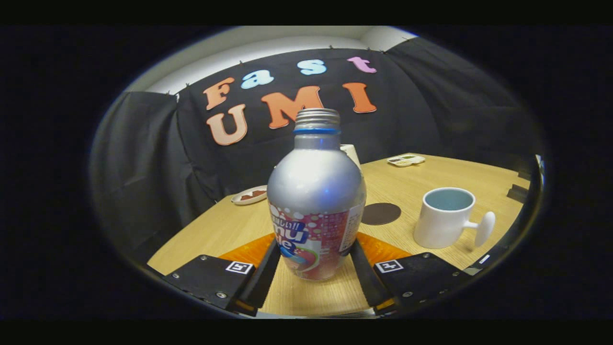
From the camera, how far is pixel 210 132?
75.2 cm

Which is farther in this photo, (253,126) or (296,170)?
(253,126)

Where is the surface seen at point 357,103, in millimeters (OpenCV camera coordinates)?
(237, -436, 680)

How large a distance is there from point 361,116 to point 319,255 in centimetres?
77.7

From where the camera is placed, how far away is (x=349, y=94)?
668 millimetres

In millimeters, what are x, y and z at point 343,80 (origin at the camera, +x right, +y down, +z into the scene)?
(172, -584, 647)

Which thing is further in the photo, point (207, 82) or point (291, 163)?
point (207, 82)

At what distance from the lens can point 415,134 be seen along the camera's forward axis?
699 mm

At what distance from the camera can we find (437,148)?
2.286 ft

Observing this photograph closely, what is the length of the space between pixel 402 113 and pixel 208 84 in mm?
1167

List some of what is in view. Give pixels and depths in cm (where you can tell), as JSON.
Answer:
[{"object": "dark round coaster", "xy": [380, 213], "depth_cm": 27.2}, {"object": "white cup", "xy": [445, 218]}, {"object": "small dish", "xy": [249, 195]}, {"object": "bottle", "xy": [316, 201], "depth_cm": 8.1}, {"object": "shallow tray", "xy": [406, 160]}, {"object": "bench", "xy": [431, 177]}]

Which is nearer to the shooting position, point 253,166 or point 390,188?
point 390,188

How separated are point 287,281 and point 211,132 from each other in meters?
0.922

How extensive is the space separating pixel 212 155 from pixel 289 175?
92.9cm

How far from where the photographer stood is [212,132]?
2.466 feet

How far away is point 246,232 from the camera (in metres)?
0.347

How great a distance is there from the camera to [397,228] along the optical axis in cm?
21.5

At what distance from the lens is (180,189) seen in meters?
0.706
